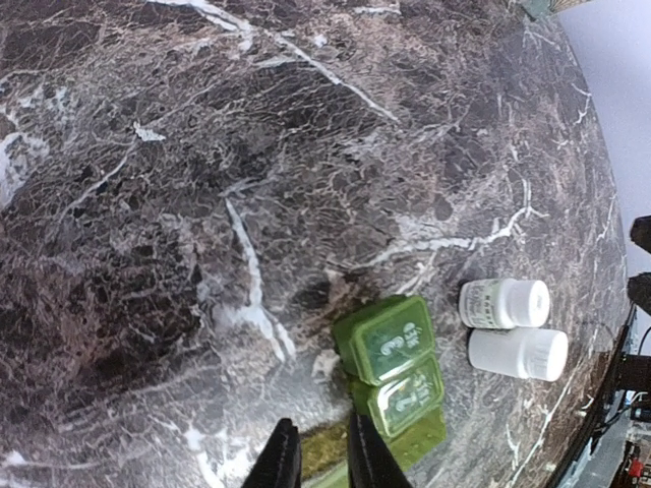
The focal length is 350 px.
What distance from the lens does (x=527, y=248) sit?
24.7 cm

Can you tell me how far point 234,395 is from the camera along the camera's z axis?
0.13 metres

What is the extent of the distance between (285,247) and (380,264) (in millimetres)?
52

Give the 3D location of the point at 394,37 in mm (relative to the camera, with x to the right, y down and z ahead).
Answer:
(48, -130, 188)

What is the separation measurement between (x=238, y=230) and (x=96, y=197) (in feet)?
0.19

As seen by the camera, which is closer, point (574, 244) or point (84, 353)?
point (84, 353)

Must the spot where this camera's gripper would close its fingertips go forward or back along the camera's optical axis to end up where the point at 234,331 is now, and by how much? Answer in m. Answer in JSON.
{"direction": "forward", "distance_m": 0.041}

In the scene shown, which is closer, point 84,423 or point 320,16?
point 84,423

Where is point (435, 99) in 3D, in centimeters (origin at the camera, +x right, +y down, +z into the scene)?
(7.6, -9.3, 20.1)

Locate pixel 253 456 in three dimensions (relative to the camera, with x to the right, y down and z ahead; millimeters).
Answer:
(-28, 93, 132)

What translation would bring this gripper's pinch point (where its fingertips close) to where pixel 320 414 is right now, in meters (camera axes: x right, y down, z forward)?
(-0.001, 0.024, 0.057)

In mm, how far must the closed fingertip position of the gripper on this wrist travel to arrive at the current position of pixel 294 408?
55

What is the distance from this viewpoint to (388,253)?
0.567ft

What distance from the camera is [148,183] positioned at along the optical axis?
120mm

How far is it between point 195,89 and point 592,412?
1.960 feet

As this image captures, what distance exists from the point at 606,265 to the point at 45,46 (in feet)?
2.00

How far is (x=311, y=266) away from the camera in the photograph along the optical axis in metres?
0.15

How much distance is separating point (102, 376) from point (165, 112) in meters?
0.10

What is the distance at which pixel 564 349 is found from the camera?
0.16 m

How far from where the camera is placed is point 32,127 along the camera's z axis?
9.6 cm

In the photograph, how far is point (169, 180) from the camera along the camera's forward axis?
0.12m

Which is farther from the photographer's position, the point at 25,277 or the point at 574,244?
the point at 574,244

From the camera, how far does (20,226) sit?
9.4 cm

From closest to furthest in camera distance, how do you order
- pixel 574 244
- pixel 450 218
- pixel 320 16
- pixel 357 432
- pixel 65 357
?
pixel 357 432, pixel 65 357, pixel 320 16, pixel 450 218, pixel 574 244

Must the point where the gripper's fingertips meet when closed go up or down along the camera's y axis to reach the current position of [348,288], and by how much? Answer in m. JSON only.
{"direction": "up", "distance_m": 0.034}

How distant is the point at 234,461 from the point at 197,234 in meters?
0.10

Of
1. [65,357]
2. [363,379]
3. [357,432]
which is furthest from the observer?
[363,379]
